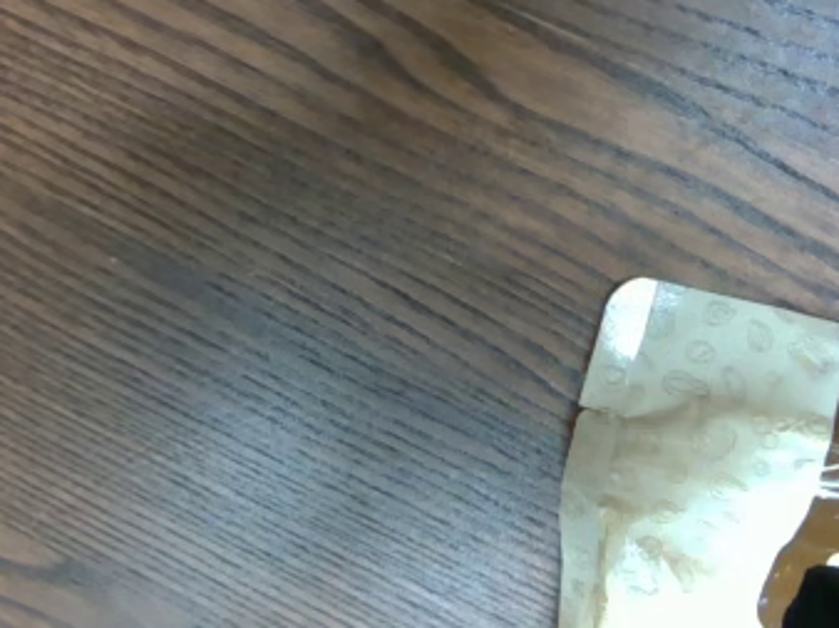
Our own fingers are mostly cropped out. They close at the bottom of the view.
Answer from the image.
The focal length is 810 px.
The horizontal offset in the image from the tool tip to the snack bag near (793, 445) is 9 cm to the right.
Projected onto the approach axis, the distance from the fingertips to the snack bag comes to 6 cm.
